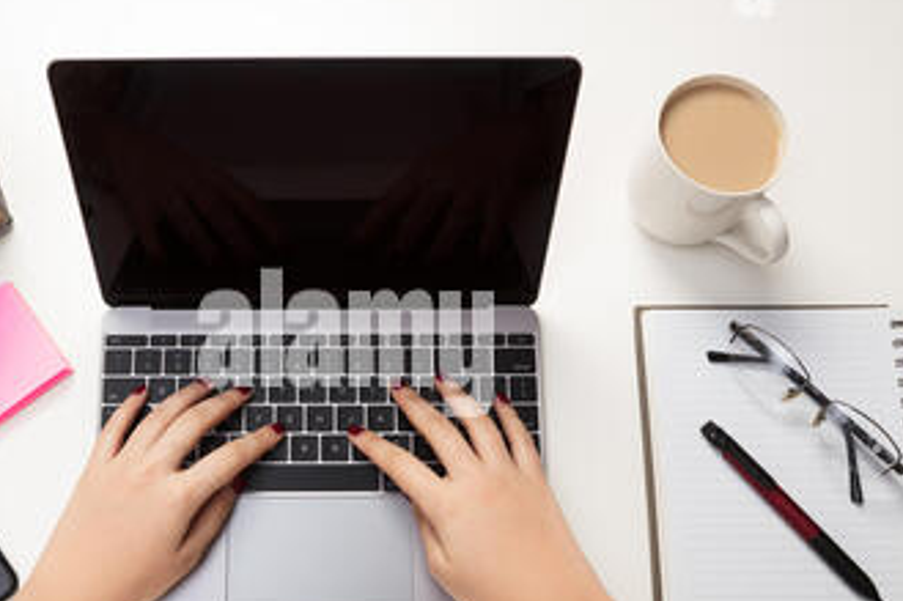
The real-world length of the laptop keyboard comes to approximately 27.5 cm.
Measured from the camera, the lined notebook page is 59.7 cm away.
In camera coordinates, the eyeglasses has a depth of 61.8 cm.
